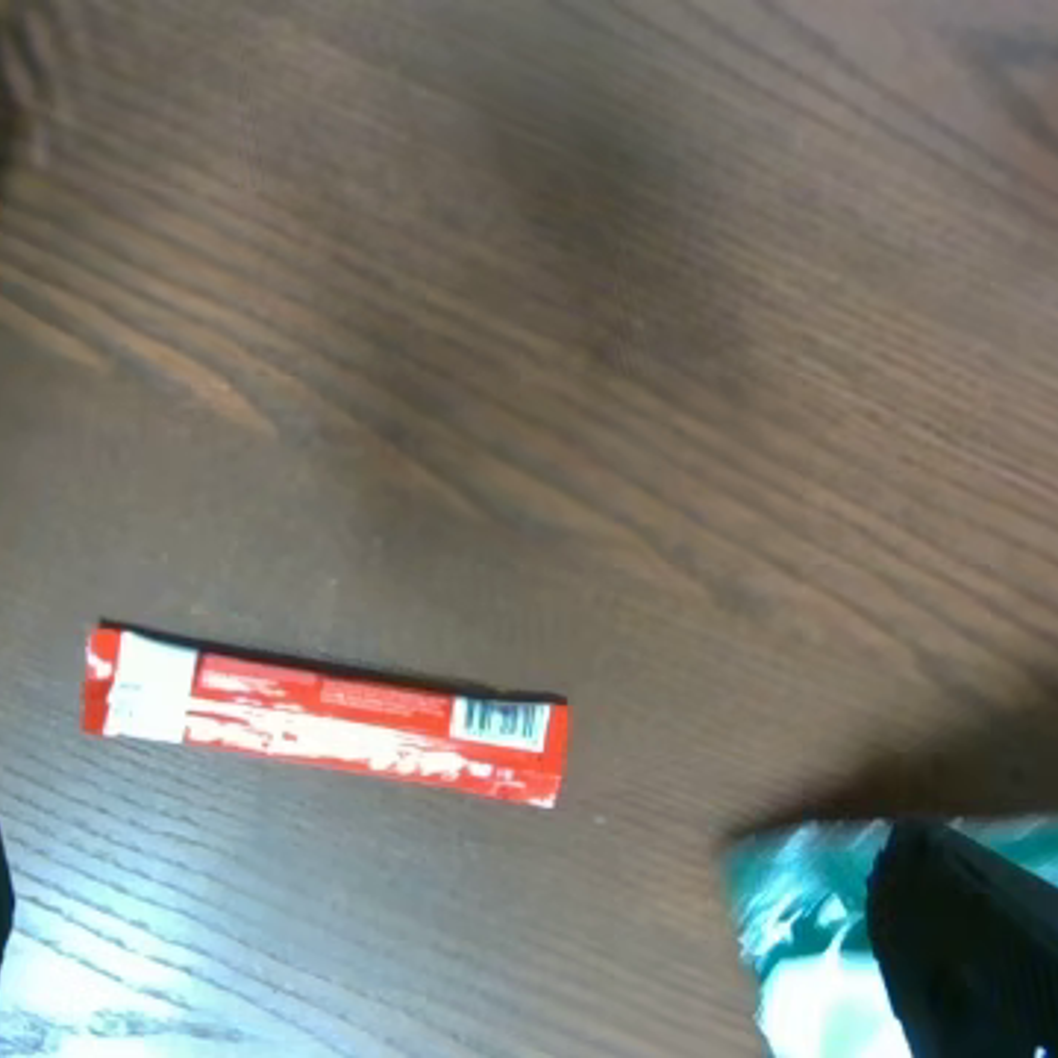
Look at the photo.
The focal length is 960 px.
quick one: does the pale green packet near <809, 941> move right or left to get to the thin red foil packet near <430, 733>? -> left
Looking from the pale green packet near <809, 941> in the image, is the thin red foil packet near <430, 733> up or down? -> up
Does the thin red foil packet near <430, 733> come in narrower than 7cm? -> yes
